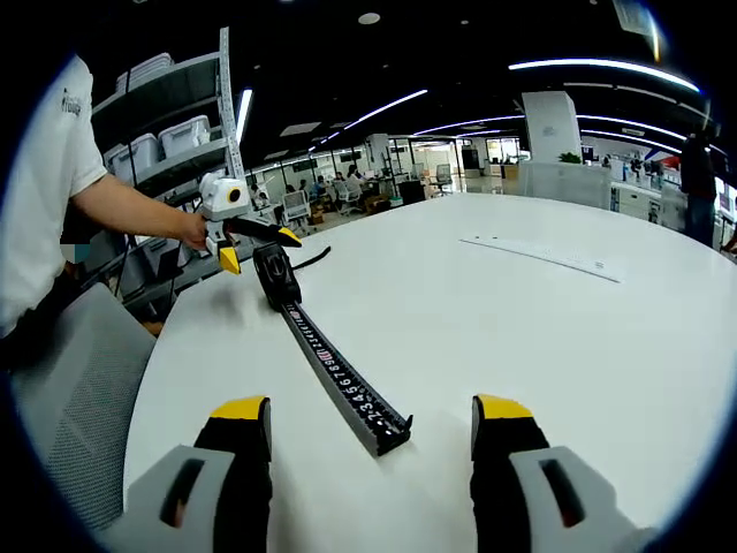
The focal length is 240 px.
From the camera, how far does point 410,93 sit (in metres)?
3.628

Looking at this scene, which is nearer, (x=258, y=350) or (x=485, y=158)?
(x=258, y=350)

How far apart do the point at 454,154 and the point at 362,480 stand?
6336mm

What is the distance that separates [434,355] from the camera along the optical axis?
189 millimetres

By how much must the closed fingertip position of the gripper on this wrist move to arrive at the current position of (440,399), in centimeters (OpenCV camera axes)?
(4.2, 1.7, 2.4)

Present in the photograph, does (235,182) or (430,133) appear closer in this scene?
(235,182)

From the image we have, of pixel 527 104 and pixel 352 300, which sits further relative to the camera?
pixel 527 104

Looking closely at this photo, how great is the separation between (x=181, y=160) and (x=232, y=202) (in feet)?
2.725

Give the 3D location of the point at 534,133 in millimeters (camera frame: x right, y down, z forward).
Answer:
(3210, -3001, 3327)

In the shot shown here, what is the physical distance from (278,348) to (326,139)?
6168mm

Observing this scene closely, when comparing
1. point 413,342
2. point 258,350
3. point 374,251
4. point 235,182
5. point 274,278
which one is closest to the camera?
point 413,342

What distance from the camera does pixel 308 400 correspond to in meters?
0.169

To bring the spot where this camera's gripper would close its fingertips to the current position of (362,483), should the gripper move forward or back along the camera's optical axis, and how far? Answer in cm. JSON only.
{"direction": "back", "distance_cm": 2.2}

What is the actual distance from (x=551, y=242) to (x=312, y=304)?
409 mm

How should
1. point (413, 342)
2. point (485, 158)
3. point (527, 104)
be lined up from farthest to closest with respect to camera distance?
point (485, 158)
point (527, 104)
point (413, 342)

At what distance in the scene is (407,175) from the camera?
16.419 ft

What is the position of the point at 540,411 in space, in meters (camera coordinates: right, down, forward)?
(0.109, 0.083, 0.114)

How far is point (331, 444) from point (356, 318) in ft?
0.479

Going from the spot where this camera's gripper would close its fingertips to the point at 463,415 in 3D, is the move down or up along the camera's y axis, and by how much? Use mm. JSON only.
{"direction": "down", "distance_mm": 22}

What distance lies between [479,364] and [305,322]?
0.182m

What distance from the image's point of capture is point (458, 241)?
422 millimetres

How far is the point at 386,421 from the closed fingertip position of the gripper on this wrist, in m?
0.019

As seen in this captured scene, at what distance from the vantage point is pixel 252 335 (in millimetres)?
265

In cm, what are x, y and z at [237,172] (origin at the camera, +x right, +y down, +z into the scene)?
(-59.9, -49.8, 87.8)

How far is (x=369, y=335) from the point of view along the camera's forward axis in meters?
0.230

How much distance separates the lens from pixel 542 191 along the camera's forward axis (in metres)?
0.739

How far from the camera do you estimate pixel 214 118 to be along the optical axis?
2.363 meters
